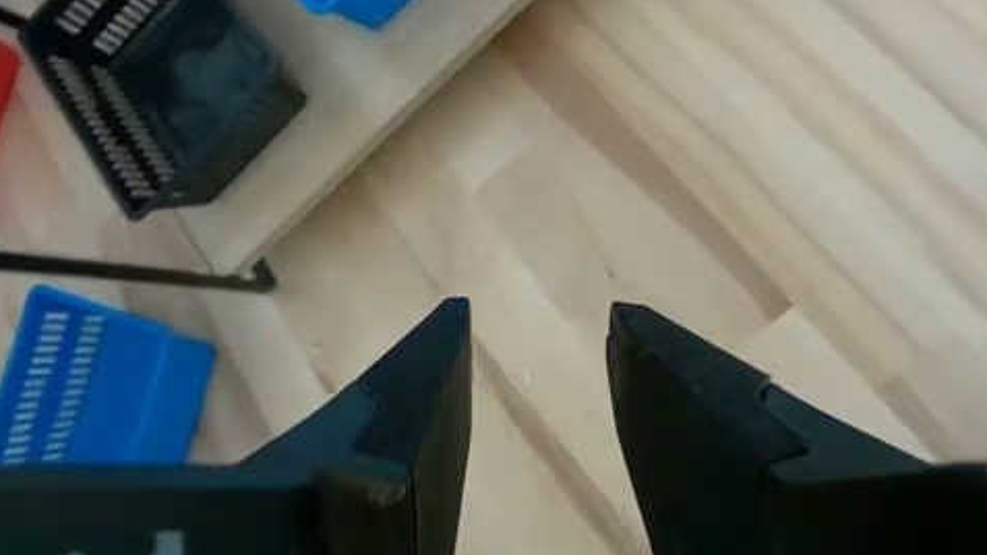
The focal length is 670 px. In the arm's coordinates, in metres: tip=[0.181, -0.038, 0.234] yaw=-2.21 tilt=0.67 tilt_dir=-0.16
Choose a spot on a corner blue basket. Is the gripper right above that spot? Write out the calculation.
Corner blue basket: at (104, 382)
Going straight down, the gripper lands at: (672, 352)
Offset right in the image ≈ -0.359 m
Offset up in the image ≈ -0.020 m
Image right, in the arm's axes = (cos(yaw), sin(yaw)) = (cos(-2.21), sin(-2.21)) = (-0.597, -0.803)
Image up, in the arm's axes = (-sin(yaw), cos(yaw)) = (0.803, -0.597)
Move = offset right × image right + offset up × image up = -0.359 × (-0.597, -0.803) + (-0.020) × (0.803, -0.597) = (0.198, 0.300) m
Goal = tip + move = (0.181, -0.038) + (0.198, 0.300) = (0.379, 0.262) m
Length of the move = √(0.198² + 0.300²) = 0.359 m
Lined up (within 0.02 m)? 0.359 ≥ 0.02, so no
